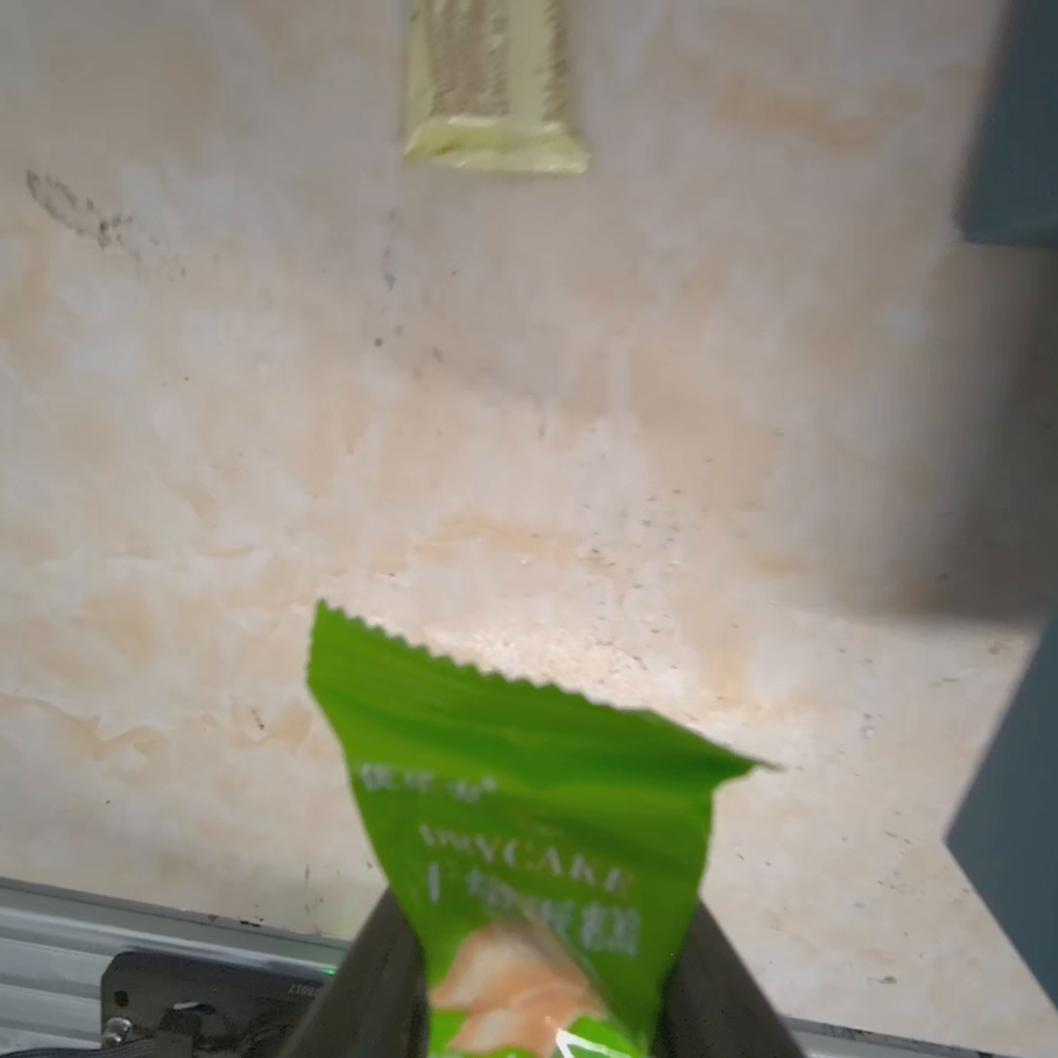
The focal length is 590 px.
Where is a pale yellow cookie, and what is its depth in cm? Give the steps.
Position in the image: (495, 92)
Opposite edges: (406, 87), (567, 87)
Apparent span = 567 - 406 = 161 px
True span ≈ 4.4 cm
Distance from the camera = focal length · true span / apparent span = 590 · 4.4 / 161 = 16.1 cm
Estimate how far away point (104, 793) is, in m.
0.251
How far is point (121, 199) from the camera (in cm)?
18.0
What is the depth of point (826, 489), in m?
0.210
